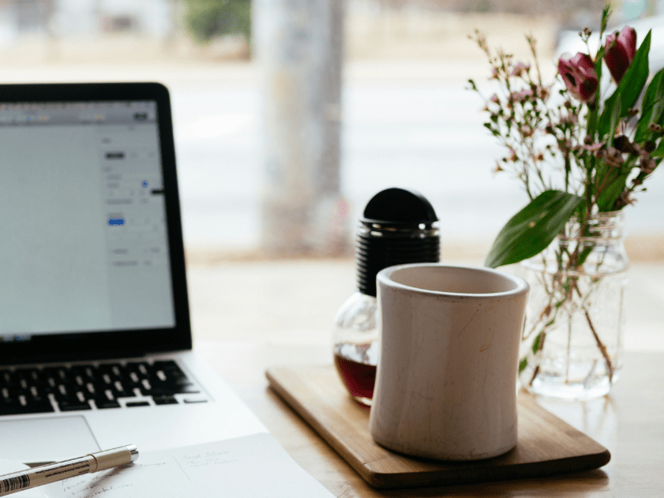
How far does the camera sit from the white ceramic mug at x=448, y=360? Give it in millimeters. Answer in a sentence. The z-distance from the camera to the white ceramic mug at x=448, y=360 is 715 millimeters.
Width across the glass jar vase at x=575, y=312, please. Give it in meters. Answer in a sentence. The true width of the glass jar vase at x=575, y=312 is 0.064 meters.
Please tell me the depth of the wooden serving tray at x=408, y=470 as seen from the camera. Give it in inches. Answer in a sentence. The distance between the lens and the wooden serving tray at x=408, y=470 is 28.7 inches.
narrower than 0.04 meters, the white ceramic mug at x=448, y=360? No
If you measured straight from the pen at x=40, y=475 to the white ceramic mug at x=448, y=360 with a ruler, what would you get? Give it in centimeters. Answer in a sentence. A straight line from the pen at x=40, y=475 to the white ceramic mug at x=448, y=360 would be 23.3 centimeters long.
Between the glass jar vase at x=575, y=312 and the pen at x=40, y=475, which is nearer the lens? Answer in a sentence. Of the pen at x=40, y=475 and the glass jar vase at x=575, y=312, the shallower in depth is the pen.
